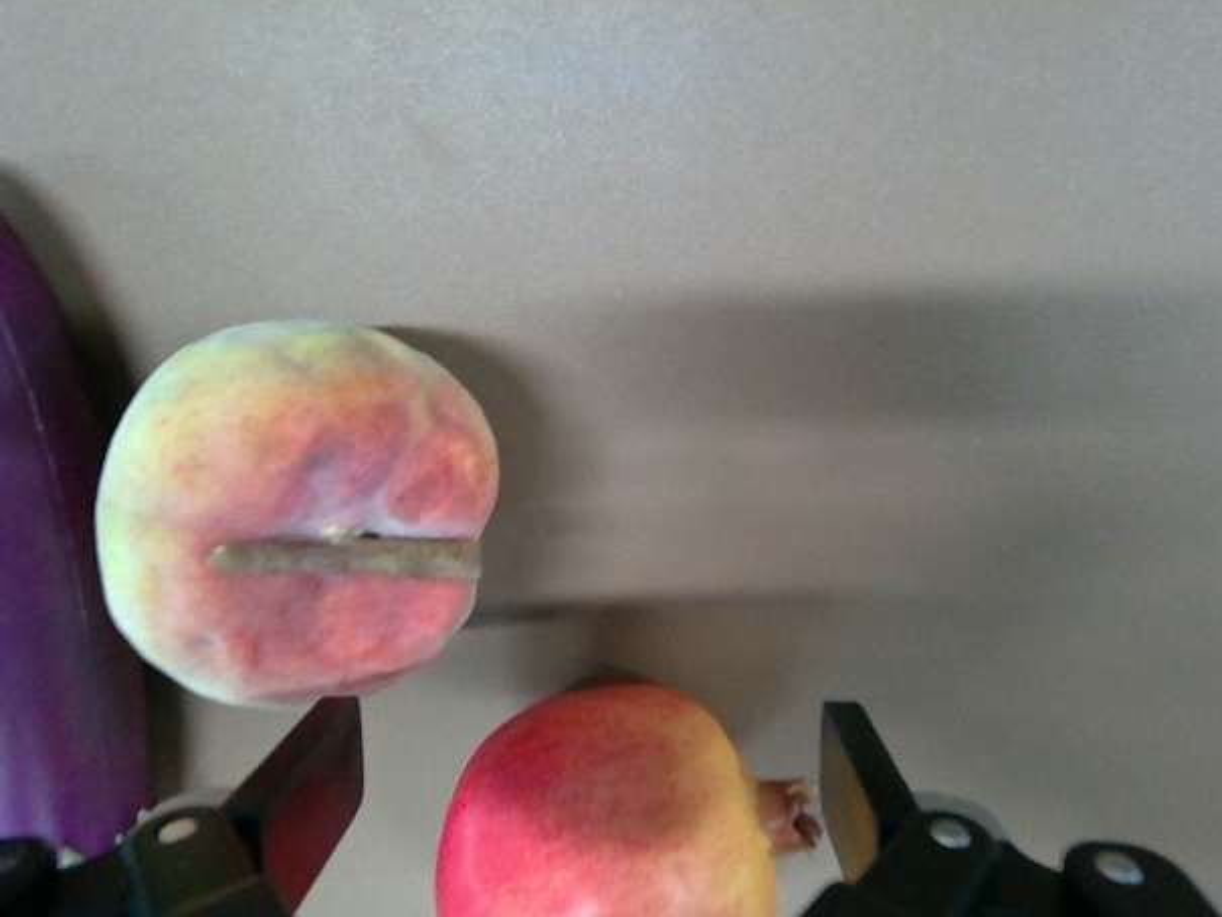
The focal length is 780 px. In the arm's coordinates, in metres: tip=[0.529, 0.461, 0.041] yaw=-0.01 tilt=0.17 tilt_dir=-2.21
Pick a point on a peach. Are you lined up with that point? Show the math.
Peach: at (299, 516)
Going straight down, the gripper lands at: (599, 719)
Offset right in the picture ≈ -0.048 m
Offset up in the picture ≈ 0.053 m
Picture right, in the arm's axes = (cos(yaw), sin(yaw)) = (cos(-0.01), sin(-0.01)) = (1.000, -0.010)
Picture up, in the arm's axes = (-sin(yaw), cos(yaw)) = (0.010, 1.000)
Move = offset right * picture right + offset up * picture up = -0.048 * (1.000, -0.010) + 0.053 * (0.010, 1.000) = (-0.047, 0.053) m
Goal = tip + move = (0.529, 0.461) + (-0.047, 0.053) = (0.482, 0.514) m
Distance to move = sqrt((-0.047)^2 + 0.053^2) = 0.071 m
Lined up (within 0.02 m)? 0.071 >= 0.02, so no
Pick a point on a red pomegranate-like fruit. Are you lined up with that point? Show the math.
Red pomegranate-like fruit: at (608, 819)
Going straight down, the gripper lands at: (599, 719)
Offset right in the picture ≈ 0.005 m
Offset up in the picture ≈ -0.008 m
Picture right, in the arm's axes = (cos(yaw), sin(yaw)) = (cos(-0.01), sin(-0.01)) = (1.000, -0.010)
Picture up, in the arm's axes = (-sin(yaw), cos(yaw)) = (0.010, 1.000)
Move = offset right * picture right + offset up * picture up = 0.005 * (1.000, -0.010) + (-0.008) * (0.010, 1.000) = (0.005, -0.008) m
Goal = tip + move = (0.529, 0.461) + (0.005, -0.008) = (0.534, 0.453) m
Distance to move = sqrt(0.005^2 + (-0.008)^2) = 0.009 m
Lined up (within 0.02 m)? 0.009 < 0.02, so yes
